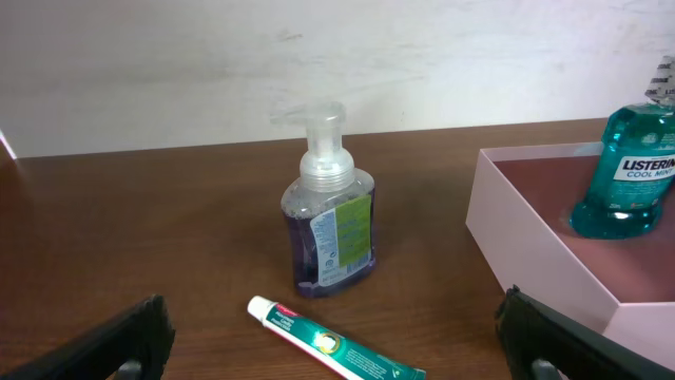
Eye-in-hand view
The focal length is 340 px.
Imagine showing someone this image flipped left-to-right; which object would they see farther left, the toothpaste tube or the teal mouthwash bottle at pixel (617,212)?
A. the toothpaste tube B. the teal mouthwash bottle
B
If the toothpaste tube were nudged slightly rightward in the image, would it get farther sideways from the teal mouthwash bottle at pixel (617,212)?
A. no B. yes
A
With sorted(objs, key=lambda o: o.x), would the shallow white-walled box at pixel (629,269) appear after or before a detection at the image's centre column?
A. after B. before
A
